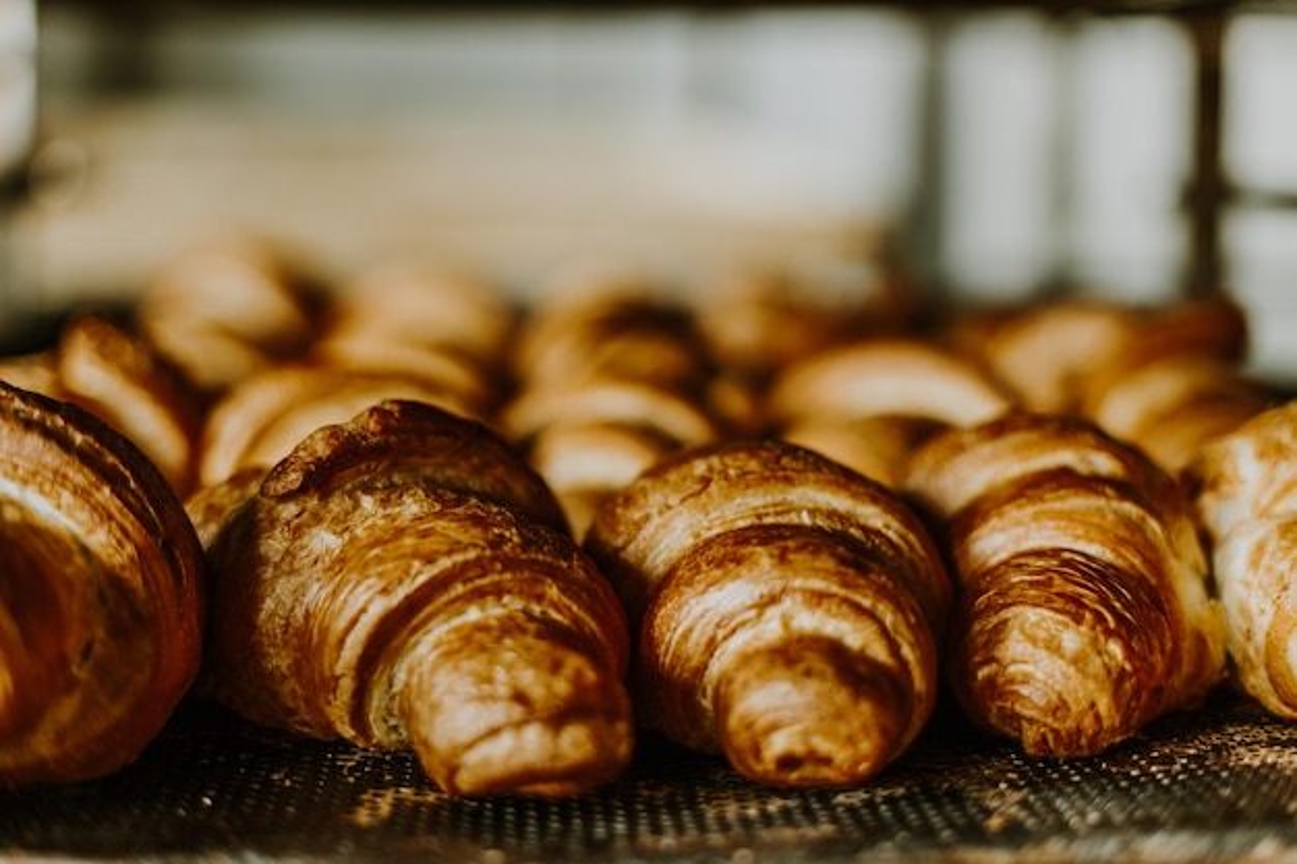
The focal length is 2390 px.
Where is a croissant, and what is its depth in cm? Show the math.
Position in the image: (417, 608)
Edges: (210, 487), (632, 736)
Apparent span = √((632 - 210)² + (736 - 487)²) = 490 px
Physical span ≈ 10.5 cm
Depth = focal length × physical span / apparent span = 2390 × 10.5 / 490 = 51.2 cm
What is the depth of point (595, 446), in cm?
64.4
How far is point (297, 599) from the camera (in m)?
0.52
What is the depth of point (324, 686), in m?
0.51
